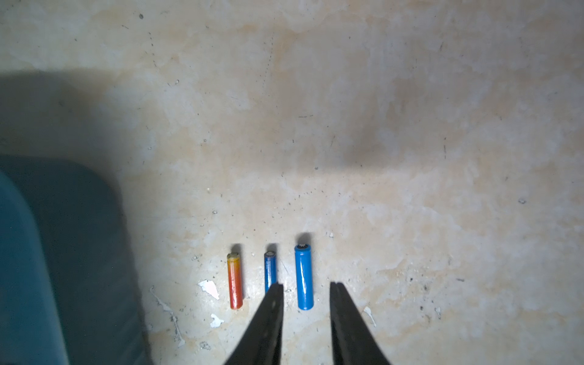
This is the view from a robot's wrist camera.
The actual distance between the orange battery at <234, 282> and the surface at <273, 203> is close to 0.068 m.
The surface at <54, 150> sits 0.162 m from the camera.
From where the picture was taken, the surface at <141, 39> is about 0.159 m away.
